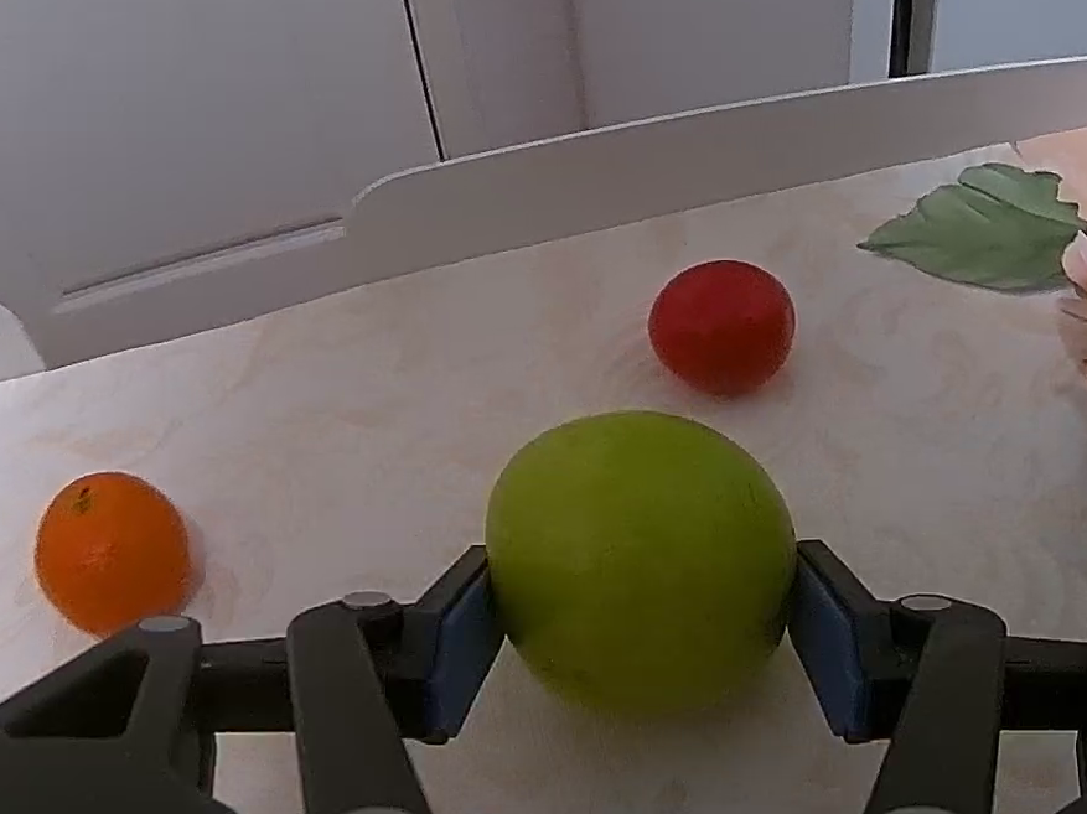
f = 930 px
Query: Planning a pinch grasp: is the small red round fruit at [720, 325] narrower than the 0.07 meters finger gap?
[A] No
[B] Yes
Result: [B] Yes
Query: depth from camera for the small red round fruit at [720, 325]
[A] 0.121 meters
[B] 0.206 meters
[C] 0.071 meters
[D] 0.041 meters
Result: [B] 0.206 meters
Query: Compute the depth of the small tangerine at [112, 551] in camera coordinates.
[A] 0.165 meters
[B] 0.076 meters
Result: [A] 0.165 meters
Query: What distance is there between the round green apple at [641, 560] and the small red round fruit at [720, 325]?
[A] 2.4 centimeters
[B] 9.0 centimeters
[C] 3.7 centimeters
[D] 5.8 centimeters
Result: [B] 9.0 centimeters
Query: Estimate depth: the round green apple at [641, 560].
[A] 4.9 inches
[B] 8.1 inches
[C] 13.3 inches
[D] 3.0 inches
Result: [A] 4.9 inches
